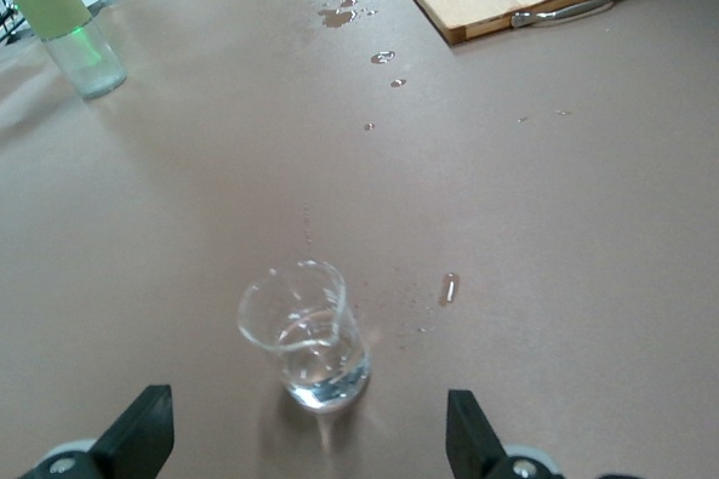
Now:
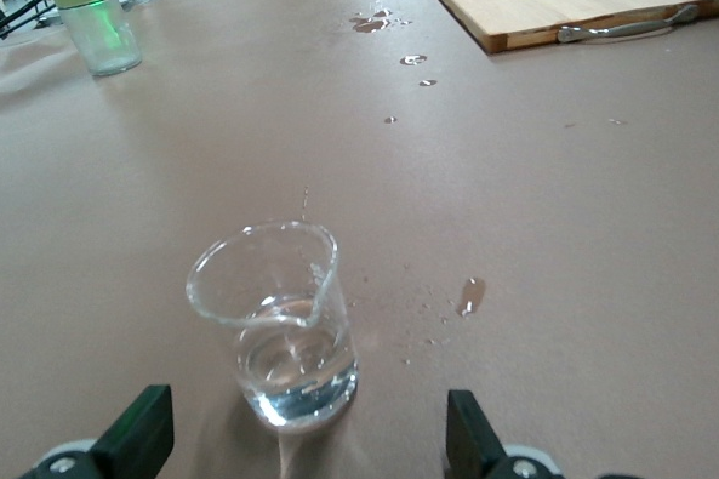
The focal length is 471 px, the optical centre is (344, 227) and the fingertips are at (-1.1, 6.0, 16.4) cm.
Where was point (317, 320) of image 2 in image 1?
[338, 339]
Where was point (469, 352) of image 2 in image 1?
[451, 335]
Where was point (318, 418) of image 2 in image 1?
[344, 399]
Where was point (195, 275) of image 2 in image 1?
[242, 316]
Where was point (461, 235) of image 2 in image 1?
[437, 236]
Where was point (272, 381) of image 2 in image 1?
[307, 379]
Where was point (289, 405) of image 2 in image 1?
[321, 393]
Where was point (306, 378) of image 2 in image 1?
[332, 373]
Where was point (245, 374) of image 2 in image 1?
[286, 375]
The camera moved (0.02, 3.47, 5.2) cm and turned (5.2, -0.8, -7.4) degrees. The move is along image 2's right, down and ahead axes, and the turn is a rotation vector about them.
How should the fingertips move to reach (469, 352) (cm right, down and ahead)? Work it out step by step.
Match in image 1: (451, 335)
Lens distortion: small
Corrected for the turn = (451, 335) rotated by (-5.2, 0.8, 7.4) degrees = (443, 395)
Disparity in y = 395 - 352 = 43 px
Pixels from centre = 395 - 227 = 168 px
Depth = (focal length * move down - pixels from centre * move ahead) / disparity = (471 * 3.47 - 168 * 5.2) / 43 = (1634.37 - 873.6) / 43 = 760.77 / 43 = 17.7 cm
Right of the camera = (x - centre x) * depth / focal length = (469 - 344) * 17.7 / 471 = 4.7 cm
Down from the camera = (y - centre y) * depth / focal length = (352 - 227) * 17.7 / 471 = 4.7 cm
From the fingertips = (right, down, depth) - fingertips = (4.7, 4.7, 17.7) - (-1.1, 6.0, 16.4) = (5.8, -1.3, 1.3) cm
Would the fingertips close on that exact spot? no
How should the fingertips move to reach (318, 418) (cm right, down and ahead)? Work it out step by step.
Match in image 1: (344, 399)
Lens distortion: small
Corrected for the turn = (344, 399) rotated by (-5.2, 0.8, 7.4) degrees = (325, 448)
Disparity in y = 448 - 418 = 30 px
Pixels from centre = 448 - 227 = 221 px
Depth = (focal length * move down - pixels from centre * move ahead) / disparity = (471 * 3.47 - 221 * 5.2) / 30 = (1634.37 - 1149.2) / 30 = 485.17 / 30 = 16.2 cm
Right of the camera = (x - centre x) * depth / focal length = (318 - 344) * 16.2 / 471 = -0.9 cm
Down from the camera = (y - centre y) * depth / focal length = (418 - 227) * 16.2 / 471 = 6.6 cm
From the fingertips = (right, down, depth) - fingertips = (-0.9, 6.6, 16.2) - (-1.1, 6.0, 16.4) = (0.2, 0.6, -0.2) cm
Would the fingertips close on that exact spot? yes
